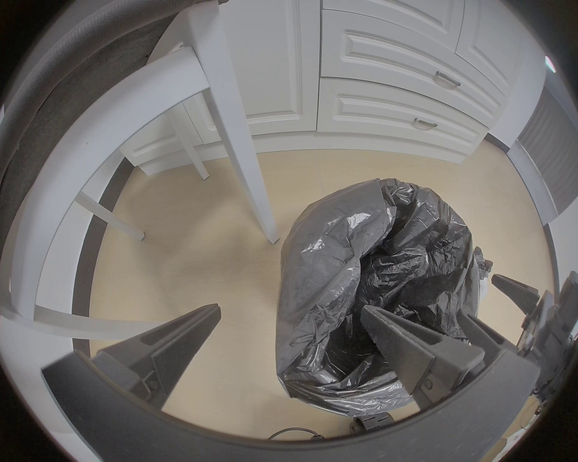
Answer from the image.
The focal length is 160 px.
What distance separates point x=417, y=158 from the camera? Looks like 51.4 cm.
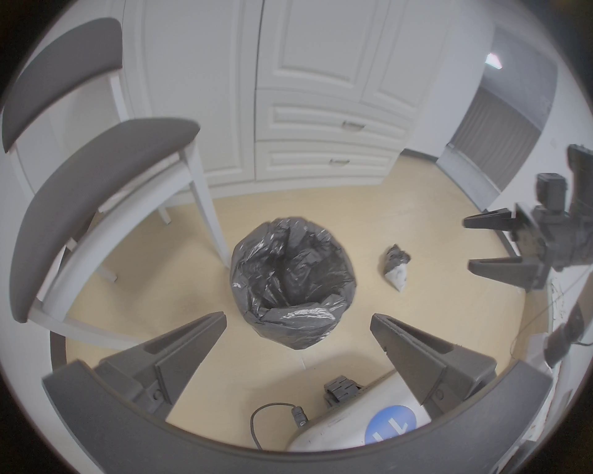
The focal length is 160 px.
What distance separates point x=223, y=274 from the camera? Looks like 49.6 cm.
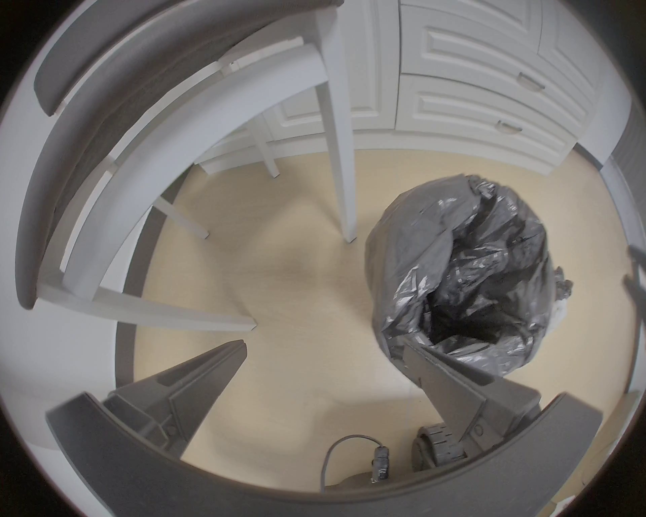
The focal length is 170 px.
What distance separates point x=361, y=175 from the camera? Looks like 50.7 cm.
